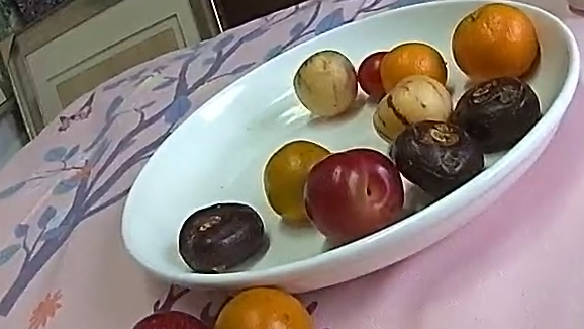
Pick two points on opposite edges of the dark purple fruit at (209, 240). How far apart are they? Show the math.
True size ≈ 4.1 cm
Edges: (179, 251), (262, 224)
Size in the image = sqrt((262 - 179)^2 + (251 - 224)^2) = 87 px
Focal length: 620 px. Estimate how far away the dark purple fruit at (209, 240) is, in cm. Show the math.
Distance = focal length * true size / size in the image = 620 * 4.1 / 87 = 29.2 cm
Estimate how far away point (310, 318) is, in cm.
22.9
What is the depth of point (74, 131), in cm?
62.9
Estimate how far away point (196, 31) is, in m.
1.232
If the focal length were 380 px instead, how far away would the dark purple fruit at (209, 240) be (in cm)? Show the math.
Distance = focal length * true size / size in the image = 380 * 4.1 / 87 = 17.9 cm
